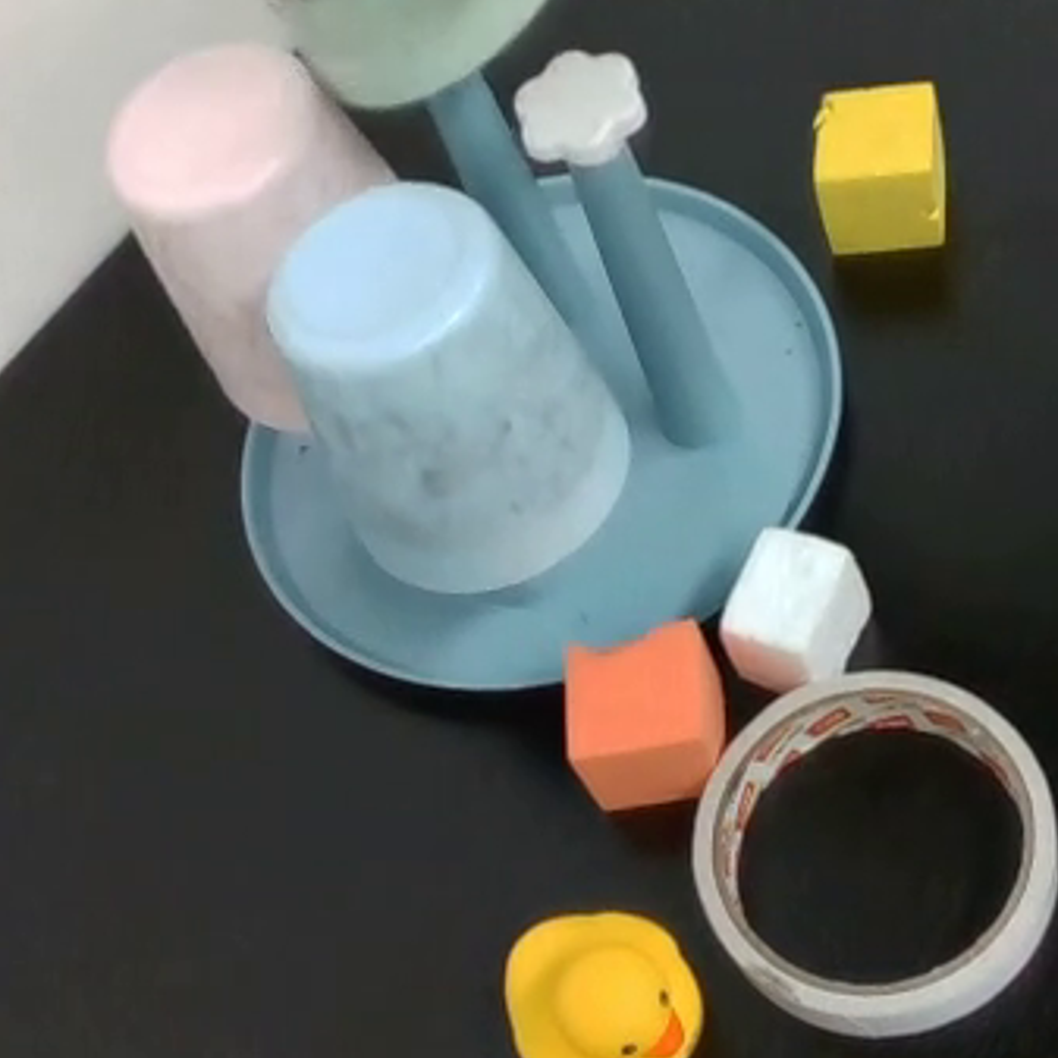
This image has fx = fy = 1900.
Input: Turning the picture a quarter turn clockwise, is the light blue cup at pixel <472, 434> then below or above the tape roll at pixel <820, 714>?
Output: above
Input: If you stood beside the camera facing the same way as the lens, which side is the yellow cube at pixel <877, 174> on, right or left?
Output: right
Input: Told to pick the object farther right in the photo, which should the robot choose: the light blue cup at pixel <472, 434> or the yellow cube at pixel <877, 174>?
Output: the yellow cube
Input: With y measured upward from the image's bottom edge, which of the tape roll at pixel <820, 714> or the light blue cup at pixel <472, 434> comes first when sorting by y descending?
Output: the light blue cup
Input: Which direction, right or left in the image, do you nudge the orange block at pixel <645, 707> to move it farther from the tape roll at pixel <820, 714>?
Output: left
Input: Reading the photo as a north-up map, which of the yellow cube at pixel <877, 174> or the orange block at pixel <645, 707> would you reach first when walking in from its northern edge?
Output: the yellow cube
